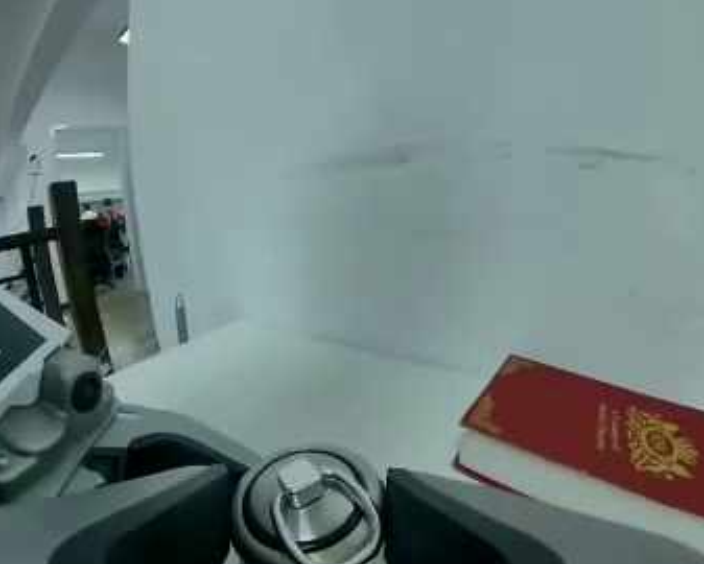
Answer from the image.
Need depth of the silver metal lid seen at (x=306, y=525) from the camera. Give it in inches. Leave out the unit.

2.8

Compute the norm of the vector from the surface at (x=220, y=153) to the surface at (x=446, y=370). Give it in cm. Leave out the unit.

55.1

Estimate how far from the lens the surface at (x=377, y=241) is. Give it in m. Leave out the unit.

0.445

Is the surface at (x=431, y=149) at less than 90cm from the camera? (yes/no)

yes

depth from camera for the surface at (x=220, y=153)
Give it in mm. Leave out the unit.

559

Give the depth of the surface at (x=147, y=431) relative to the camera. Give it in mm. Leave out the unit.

122

